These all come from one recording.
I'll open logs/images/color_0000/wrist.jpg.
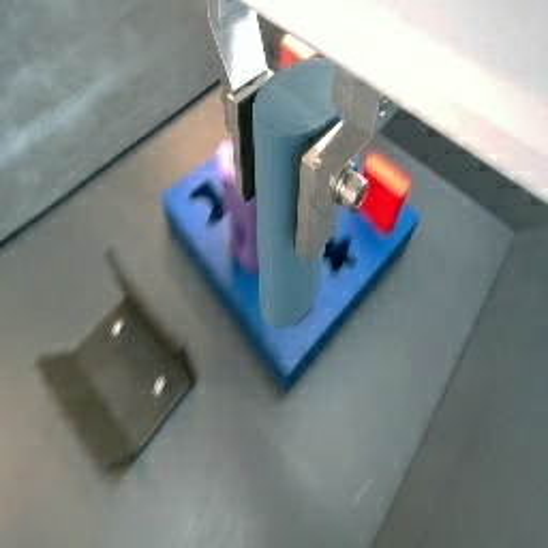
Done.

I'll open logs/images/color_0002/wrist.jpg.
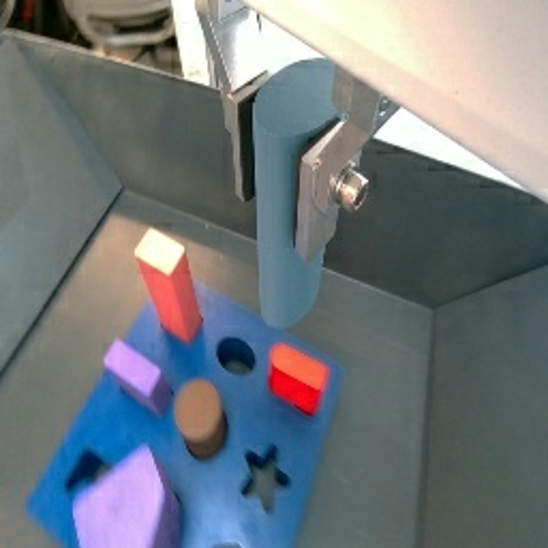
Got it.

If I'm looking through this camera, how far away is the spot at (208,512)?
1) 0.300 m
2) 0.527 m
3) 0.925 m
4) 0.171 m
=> 1
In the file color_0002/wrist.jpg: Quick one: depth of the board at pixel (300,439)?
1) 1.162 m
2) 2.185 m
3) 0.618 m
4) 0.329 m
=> 4
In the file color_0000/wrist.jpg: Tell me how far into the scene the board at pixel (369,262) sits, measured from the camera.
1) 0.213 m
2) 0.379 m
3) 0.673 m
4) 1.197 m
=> 2
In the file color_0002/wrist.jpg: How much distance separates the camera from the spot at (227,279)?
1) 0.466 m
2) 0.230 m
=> 1
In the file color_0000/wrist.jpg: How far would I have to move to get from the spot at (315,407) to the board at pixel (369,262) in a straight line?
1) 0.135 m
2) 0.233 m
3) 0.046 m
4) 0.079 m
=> 1
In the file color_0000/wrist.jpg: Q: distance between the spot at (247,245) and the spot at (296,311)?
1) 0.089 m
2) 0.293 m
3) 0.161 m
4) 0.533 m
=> 3
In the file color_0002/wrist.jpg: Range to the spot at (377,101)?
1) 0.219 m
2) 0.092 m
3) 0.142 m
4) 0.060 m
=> 2
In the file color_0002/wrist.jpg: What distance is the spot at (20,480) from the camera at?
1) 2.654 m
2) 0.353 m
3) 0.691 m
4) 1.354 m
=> 2
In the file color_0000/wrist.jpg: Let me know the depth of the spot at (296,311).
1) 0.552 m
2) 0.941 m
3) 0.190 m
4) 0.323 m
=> 3
